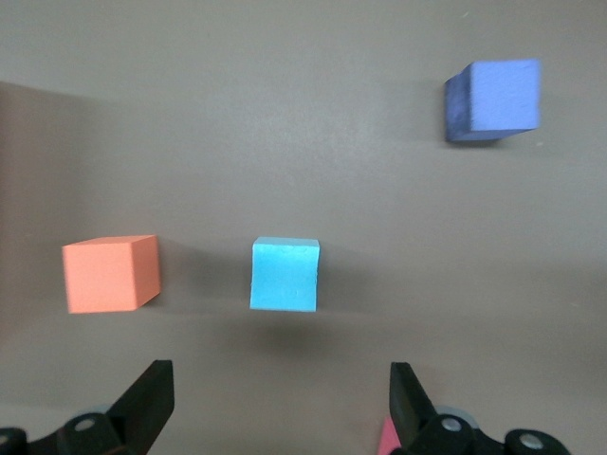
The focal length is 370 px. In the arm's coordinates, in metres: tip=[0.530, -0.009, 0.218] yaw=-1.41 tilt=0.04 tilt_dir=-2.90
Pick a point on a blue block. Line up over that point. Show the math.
Blue block: pixel (285, 275)
Where the gripper would land: (294, 276)
Offset right in the picture ≈ -0.008 m
Offset up in the picture ≈ 0.001 m
Picture right, in the arm's axes = (cos(yaw), sin(yaw)) = (cos(-1.41), sin(-1.41)) = (0.160, -0.987)
Picture up, in the arm's axes = (-sin(yaw), cos(yaw)) = (0.987, 0.160)
Move = offset right · picture right + offset up · picture up = -0.008 · (0.160, -0.987) + 0.001 · (0.987, 0.160) = (0.000, 0.008) m
Target = tip + move = (0.530, -0.009) + (0.000, 0.008) = (0.530, -0.001) m
Distance to move = √(0.000² + 0.008²) = 0.008 m
Lined up before moving (within 0.02 m)? 0.008 < 0.02, so yes
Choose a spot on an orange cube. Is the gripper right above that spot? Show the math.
Orange cube: pixel (109, 273)
Where the gripper would land: (294, 276)
Offset right in the picture ≈ -0.166 m
Offset up in the picture ≈ 0.007 m
Picture right, in the arm's axes = (cos(yaw), sin(yaw)) = (cos(-1.41), sin(-1.41)) = (0.160, -0.987)
Picture up, in the arm's axes = (-sin(yaw), cos(yaw)) = (0.987, 0.160)
Move = offset right · picture right + offset up · picture up = -0.166 · (0.160, -0.987) + 0.007 · (0.987, 0.160) = (-0.020, 0.165) m
Target = tip + move = (0.530, -0.009) + (-0.020, 0.165) = (0.510, 0.156) m
Distance to move = √((-0.020)² + 0.165²) = 0.166 m
Lined up (within 0.02 m)? 0.166 ≥ 0.02, so no
